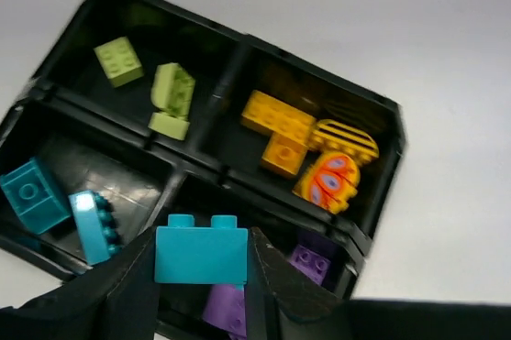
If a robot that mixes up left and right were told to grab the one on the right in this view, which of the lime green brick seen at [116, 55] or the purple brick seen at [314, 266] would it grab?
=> the lime green brick
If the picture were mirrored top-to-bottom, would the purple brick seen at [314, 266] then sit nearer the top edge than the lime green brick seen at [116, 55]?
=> yes
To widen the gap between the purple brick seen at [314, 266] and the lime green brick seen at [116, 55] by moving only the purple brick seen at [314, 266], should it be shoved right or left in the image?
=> right
